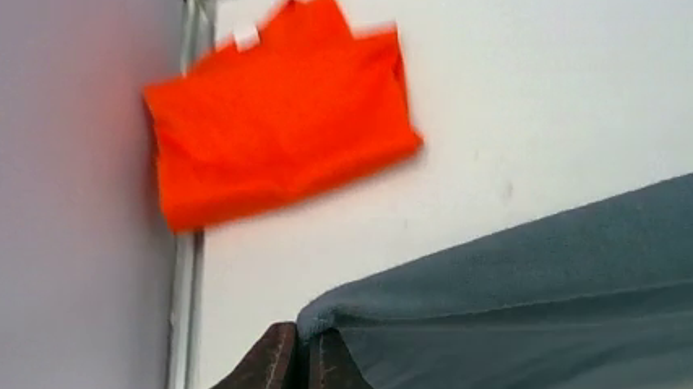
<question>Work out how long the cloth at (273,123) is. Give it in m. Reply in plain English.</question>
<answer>It's about 0.241 meters long.</answer>
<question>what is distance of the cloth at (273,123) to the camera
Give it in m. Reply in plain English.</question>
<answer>Maybe 0.598 meters.</answer>
